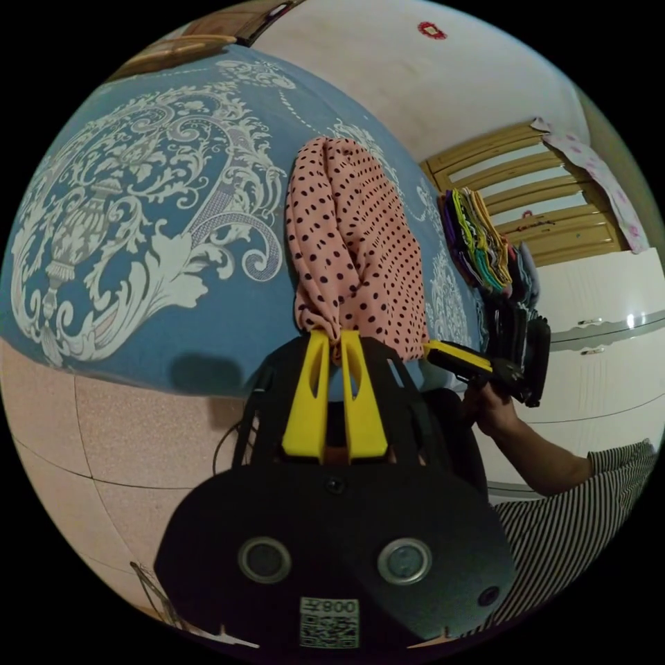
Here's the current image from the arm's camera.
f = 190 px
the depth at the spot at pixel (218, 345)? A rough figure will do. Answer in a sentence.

The depth is 14cm.

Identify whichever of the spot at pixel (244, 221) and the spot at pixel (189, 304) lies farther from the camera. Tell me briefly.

The spot at pixel (244, 221).

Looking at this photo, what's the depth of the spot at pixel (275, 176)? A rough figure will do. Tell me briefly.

20cm, roughly.

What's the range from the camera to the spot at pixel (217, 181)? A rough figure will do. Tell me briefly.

Roughly 15cm from the viewpoint.

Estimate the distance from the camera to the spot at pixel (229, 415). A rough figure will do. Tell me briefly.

63cm, roughly.

